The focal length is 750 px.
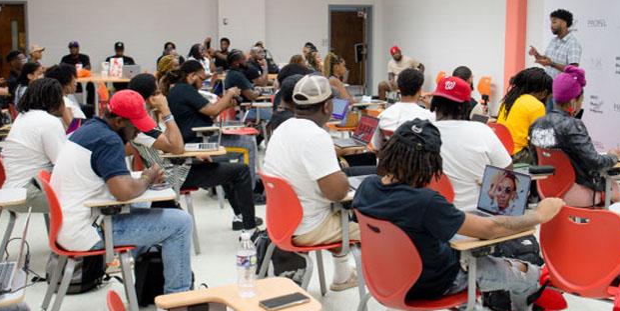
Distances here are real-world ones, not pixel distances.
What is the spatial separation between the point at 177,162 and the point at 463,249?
2978mm

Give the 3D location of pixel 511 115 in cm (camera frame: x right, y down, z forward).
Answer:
(143, -28, 524)

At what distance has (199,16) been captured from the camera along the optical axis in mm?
15906

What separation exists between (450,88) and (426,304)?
1386 mm

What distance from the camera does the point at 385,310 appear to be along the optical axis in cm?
430

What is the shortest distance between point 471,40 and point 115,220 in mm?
10008

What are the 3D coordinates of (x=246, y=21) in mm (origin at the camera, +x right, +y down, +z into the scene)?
(-1339, -2818, 15896)

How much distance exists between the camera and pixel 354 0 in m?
16.9

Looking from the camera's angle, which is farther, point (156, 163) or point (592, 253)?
point (156, 163)

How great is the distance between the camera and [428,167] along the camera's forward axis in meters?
3.08

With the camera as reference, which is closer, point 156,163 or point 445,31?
point 156,163

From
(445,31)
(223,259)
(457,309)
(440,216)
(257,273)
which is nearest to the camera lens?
(440,216)

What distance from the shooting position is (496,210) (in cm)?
333

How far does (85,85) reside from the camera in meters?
13.4

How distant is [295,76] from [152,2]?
1007 centimetres

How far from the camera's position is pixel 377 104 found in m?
8.63

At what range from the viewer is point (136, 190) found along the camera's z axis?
3.91 m

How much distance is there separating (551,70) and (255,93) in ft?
11.0

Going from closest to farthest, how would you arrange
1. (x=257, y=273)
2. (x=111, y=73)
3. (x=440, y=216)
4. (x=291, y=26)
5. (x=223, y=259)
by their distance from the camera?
(x=440, y=216)
(x=257, y=273)
(x=223, y=259)
(x=111, y=73)
(x=291, y=26)

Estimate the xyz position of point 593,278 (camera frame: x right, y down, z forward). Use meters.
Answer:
(1.25, 0.54, 3.23)

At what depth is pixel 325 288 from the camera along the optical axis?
4602mm

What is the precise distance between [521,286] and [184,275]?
1836 mm

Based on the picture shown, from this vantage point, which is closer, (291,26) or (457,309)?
(457,309)
